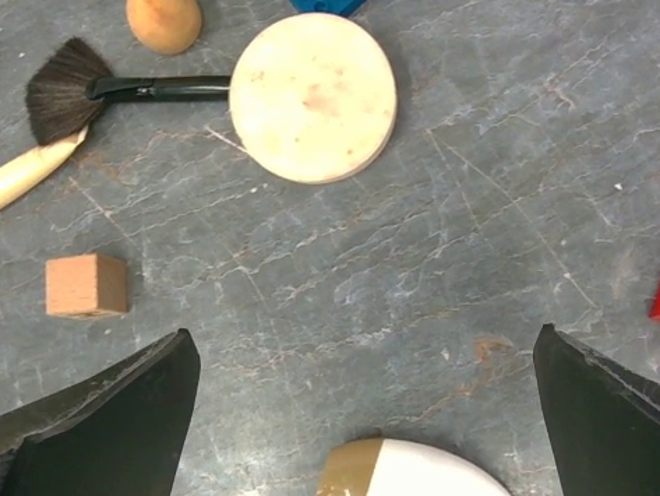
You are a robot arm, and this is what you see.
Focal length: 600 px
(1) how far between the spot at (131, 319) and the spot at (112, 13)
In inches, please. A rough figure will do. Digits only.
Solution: 8
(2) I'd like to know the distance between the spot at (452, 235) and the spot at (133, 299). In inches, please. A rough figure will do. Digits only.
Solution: 7
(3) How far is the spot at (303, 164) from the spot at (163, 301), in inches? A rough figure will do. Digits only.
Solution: 4
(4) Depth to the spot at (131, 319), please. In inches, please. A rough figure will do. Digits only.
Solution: 14
